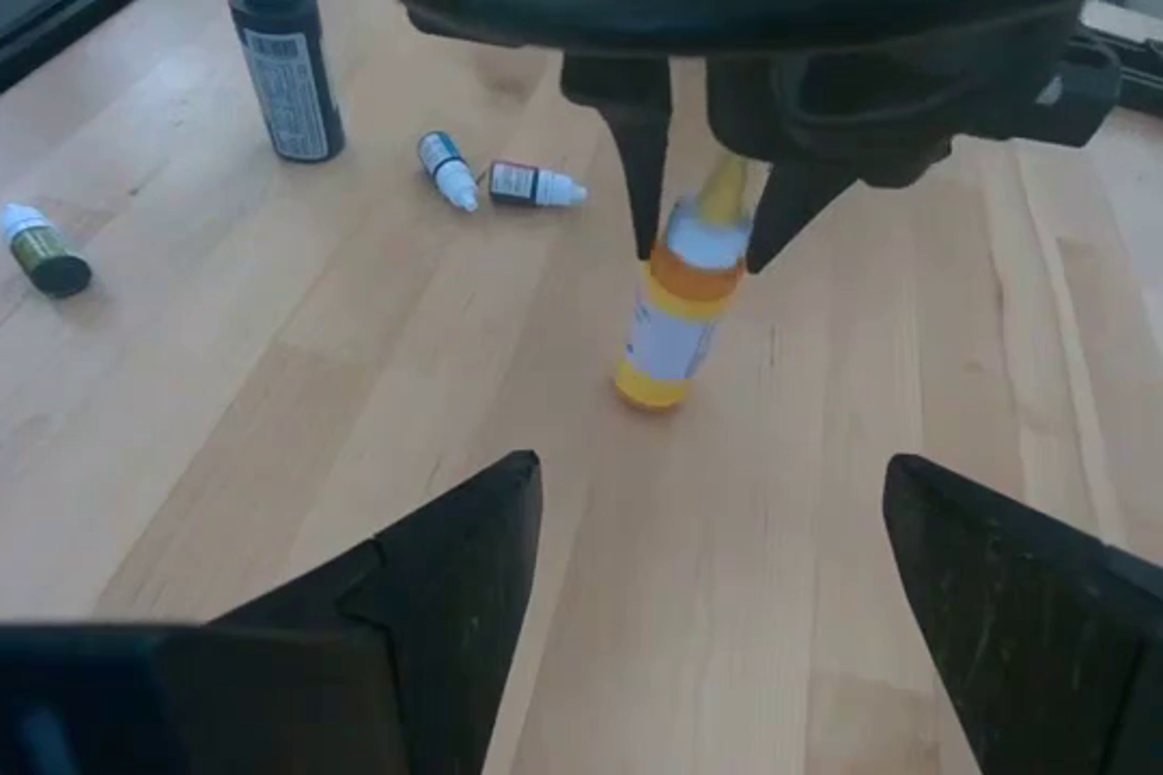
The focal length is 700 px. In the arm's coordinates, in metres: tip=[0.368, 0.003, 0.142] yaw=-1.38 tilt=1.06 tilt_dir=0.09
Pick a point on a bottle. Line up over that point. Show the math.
Bottle: pixel (668, 345)
Where the gripper would land: (597, 738)
Gap right in the picture ≈ 0.014 m
Gap up in the picture ≈ 0.127 m
Picture right, in the arm's axes = (cos(yaw), sin(yaw)) = (cos(-1.38), sin(-1.38)) = (0.190, -0.982)
Picture up, in the arm's axes = (-sin(yaw), cos(yaw)) = (0.982, 0.190)
Move = gap right · picture right + gap up · picture up = 0.014 · (0.190, -0.982) + 0.127 · (0.982, 0.190) = (0.127, 0.010) m
Target = tip + move = (0.368, 0.003) + (0.127, 0.010) = (0.495, 0.013) m
Distance to move = √(0.127² + 0.010²) = 0.127 m
Lined up before the move (within 0.02 m)? 0.127 ≥ 0.02, so no
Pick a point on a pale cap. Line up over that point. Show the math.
Pale cap: pixel (713, 205)
Where the gripper would land: (597, 738)
Gap right in the picture ≈ 0.017 m
Gap up in the picture ≈ 0.134 m
Picture right, in the arm's axes = (cos(yaw), sin(yaw)) = (cos(-1.38), sin(-1.38)) = (0.190, -0.982)
Picture up, in the arm's axes = (-sin(yaw), cos(yaw)) = (0.982, 0.190)
Move = gap right · picture right + gap up · picture up = 0.017 · (0.190, -0.982) + 0.134 · (0.982, 0.190) = (0.135, 0.009) m
Target = tip + move = (0.368, 0.003) + (0.135, 0.009) = (0.503, 0.012) m
Distance to move = √(0.135² + 0.009²) = 0.135 m
Lined up before the move (within 0.02 m)? 0.135 ≥ 0.02, so no
